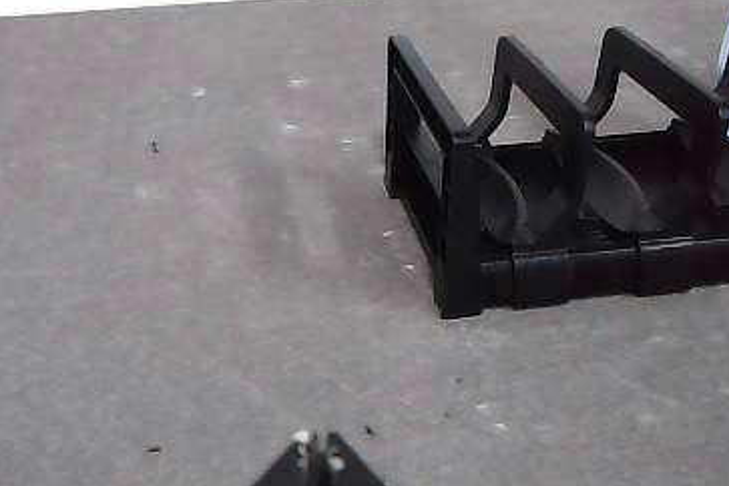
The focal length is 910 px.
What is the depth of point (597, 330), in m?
0.355
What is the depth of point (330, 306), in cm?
37.4
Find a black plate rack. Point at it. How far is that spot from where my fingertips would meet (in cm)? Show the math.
Where the fingertips would meet: at (318, 464), depth ≈ 13.3 cm
Black plate rack: at (573, 213), depth ≈ 37.3 cm
Ahead = object depth − fingertip depth = 37.3 − 13.3 = 24.0 cm
Right of the fingertips ≈ 10.4 cm
Down from the fingertips ≈ -5.4 cm
Total distance = √(ahead² + right² + down²) = √(24.0² + 10.4² + (-5.4)²) = 26.7 cm
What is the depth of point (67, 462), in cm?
30.0
